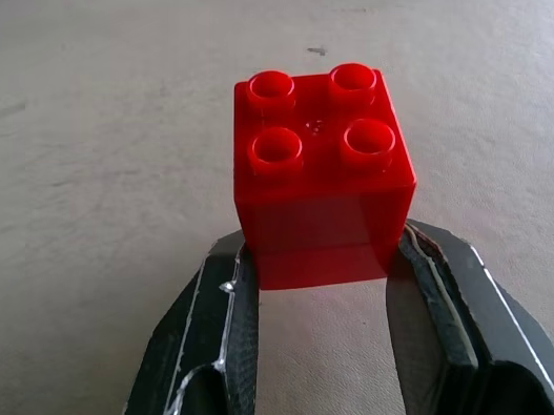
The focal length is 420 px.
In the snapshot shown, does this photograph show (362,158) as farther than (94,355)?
No

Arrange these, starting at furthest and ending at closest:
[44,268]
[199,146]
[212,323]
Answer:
1. [199,146]
2. [44,268]
3. [212,323]

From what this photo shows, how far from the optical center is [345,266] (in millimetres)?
88

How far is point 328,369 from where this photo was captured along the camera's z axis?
0.10m

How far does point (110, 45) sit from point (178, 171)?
0.289 ft

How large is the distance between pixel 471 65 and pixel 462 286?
121mm

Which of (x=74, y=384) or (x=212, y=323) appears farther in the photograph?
(x=74, y=384)

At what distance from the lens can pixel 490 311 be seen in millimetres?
60

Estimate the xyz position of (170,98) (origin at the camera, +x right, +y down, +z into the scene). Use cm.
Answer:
(-4.1, -4.3, 16.2)

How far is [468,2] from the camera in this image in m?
0.18

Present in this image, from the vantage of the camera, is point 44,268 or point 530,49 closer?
point 44,268

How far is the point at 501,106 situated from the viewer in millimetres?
140

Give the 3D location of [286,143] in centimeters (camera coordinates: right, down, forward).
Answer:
(0.2, -1.2, 7.6)

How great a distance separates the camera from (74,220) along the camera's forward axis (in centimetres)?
13.2

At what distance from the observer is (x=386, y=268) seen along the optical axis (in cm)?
8.9

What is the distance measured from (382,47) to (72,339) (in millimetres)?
149

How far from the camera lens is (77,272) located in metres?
0.12

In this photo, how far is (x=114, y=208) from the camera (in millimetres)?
133

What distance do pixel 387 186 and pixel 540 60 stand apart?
0.415 feet

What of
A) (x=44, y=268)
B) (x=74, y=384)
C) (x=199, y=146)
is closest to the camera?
(x=74, y=384)

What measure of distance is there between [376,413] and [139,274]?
0.07 metres

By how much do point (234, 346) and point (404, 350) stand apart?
3.4 centimetres

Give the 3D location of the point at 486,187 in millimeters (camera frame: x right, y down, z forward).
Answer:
(63, -6, 122)
